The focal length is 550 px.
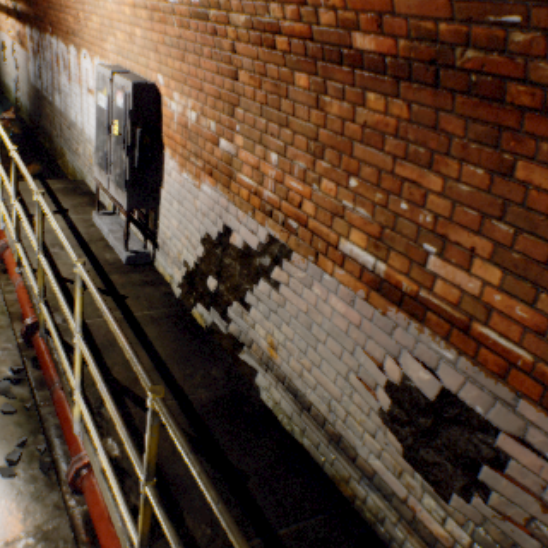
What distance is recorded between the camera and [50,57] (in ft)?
29.7

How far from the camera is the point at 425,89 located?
8.11 ft

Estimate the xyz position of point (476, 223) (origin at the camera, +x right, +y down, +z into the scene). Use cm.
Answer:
(84, -22, 248)

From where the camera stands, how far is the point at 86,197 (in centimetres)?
751

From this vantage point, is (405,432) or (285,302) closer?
(405,432)

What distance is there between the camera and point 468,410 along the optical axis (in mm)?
2638

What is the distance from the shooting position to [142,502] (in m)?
2.48

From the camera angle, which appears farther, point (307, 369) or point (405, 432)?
point (307, 369)

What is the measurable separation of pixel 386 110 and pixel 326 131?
0.51 m

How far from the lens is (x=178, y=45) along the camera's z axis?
4.52 meters

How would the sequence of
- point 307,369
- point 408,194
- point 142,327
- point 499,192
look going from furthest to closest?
1. point 142,327
2. point 307,369
3. point 408,194
4. point 499,192

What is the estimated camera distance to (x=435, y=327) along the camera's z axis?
279 centimetres

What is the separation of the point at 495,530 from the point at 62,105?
8.62 m

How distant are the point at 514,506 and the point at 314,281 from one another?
1597 millimetres

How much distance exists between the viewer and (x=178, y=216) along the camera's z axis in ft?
17.2

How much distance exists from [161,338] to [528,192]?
10.8 feet

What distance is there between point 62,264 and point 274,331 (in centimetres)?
282

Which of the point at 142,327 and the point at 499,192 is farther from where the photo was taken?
the point at 142,327

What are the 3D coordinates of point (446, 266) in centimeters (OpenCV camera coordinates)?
(77, -4, 268)

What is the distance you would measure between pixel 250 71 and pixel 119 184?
101 inches

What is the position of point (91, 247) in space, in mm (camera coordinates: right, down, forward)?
(-2136, -311, 6121)

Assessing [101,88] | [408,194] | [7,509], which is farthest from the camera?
[101,88]

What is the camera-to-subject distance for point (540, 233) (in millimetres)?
2255
